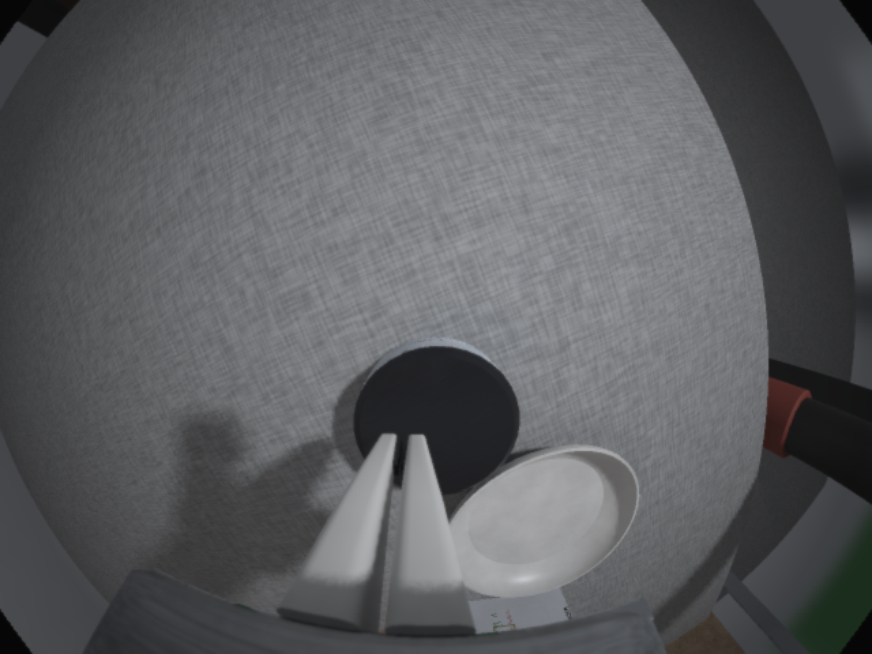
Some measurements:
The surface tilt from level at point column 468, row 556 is 36°.
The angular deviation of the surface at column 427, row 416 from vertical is 90°.
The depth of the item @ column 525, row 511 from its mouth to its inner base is 22 millimeters.
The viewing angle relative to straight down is 8°.
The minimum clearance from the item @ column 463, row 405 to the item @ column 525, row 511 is 6 millimeters.
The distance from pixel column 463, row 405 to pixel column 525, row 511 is 117 millimeters.
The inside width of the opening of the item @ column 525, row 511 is 142 millimeters.
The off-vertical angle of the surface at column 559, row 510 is 90°.
